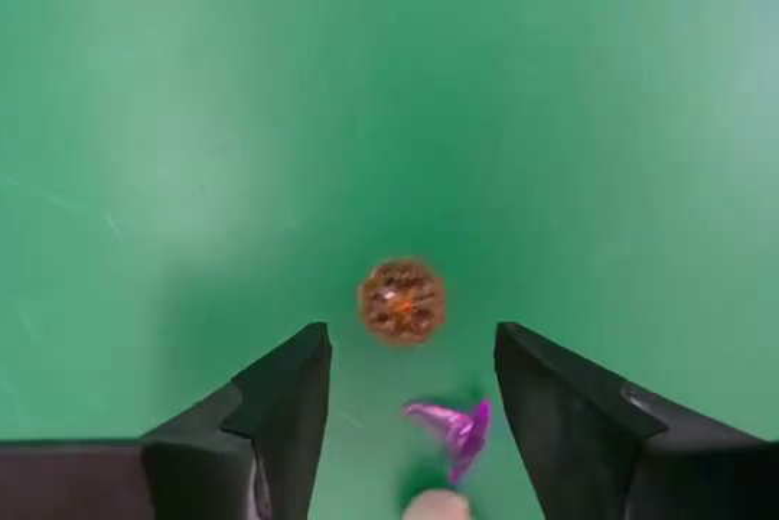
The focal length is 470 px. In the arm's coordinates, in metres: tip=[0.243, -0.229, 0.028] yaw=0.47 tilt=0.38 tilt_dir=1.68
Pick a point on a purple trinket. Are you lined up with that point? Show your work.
Purple trinket: at (456, 431)
Where the gripper would land: (406, 340)
Offset right in the image ≈ 0.015 m
Offset up in the image ≈ -0.024 m
Image right, in the arm's axes = (cos(yaw), sin(yaw)) = (cos(0.47), sin(0.47)) = (0.892, 0.453)
Image up, in the arm's axes = (-sin(yaw), cos(yaw)) = (-0.453, 0.892)
Move = offset right · image right + offset up · image up = 0.015 · (0.892, 0.453) + (-0.024) · (-0.453, 0.892) = (0.024, -0.015) m
New position = tip + move = (0.243, -0.229) + (0.024, -0.015) = (0.267, -0.244) m
Distance to move = √(0.024² + (-0.015)²) = 0.028 m
Lined up (within 0.02 m)? 0.028 ≥ 0.02, so no
